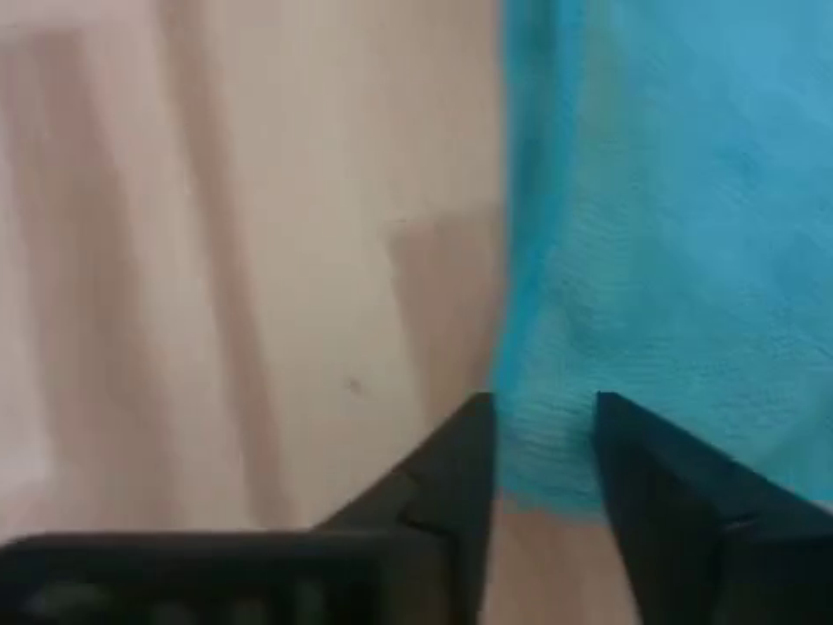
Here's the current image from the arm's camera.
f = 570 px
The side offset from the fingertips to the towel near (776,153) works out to 2 inches right.
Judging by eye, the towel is 5 inches from the camera.
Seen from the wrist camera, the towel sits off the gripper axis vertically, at 2 inches up.
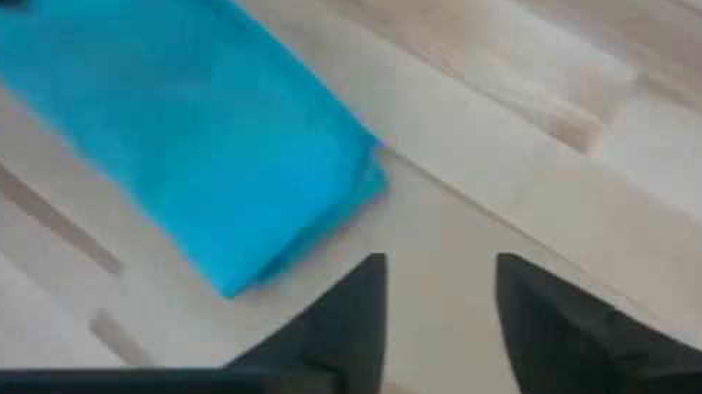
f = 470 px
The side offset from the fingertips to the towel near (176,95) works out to 5 inches left.
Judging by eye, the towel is 10 inches from the camera.
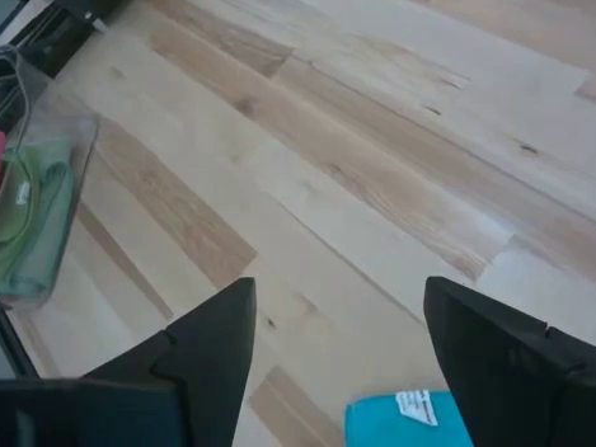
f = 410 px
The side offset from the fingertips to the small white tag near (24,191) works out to 11 inches left.
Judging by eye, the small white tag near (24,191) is 16 inches from the camera.
